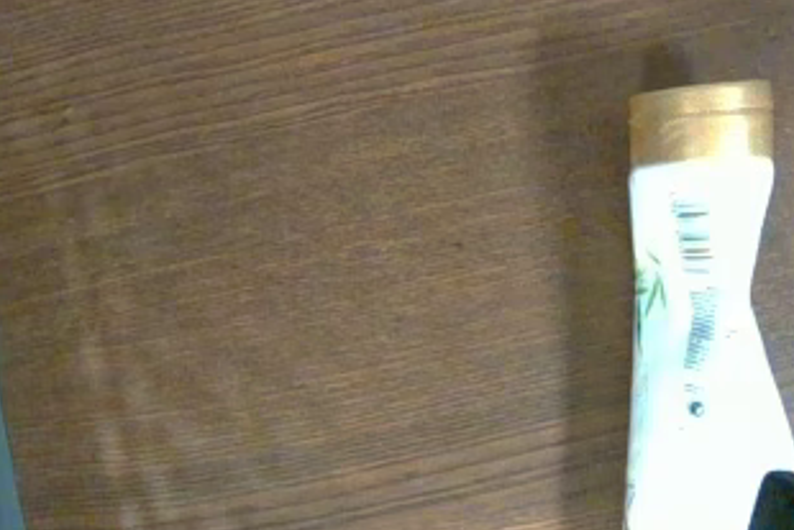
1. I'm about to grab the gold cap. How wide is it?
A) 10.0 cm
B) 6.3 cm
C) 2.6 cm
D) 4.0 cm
C) 2.6 cm
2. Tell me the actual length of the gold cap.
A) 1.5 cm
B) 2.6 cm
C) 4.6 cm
C) 4.6 cm
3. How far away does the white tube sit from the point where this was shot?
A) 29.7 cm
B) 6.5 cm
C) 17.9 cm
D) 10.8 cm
A) 29.7 cm
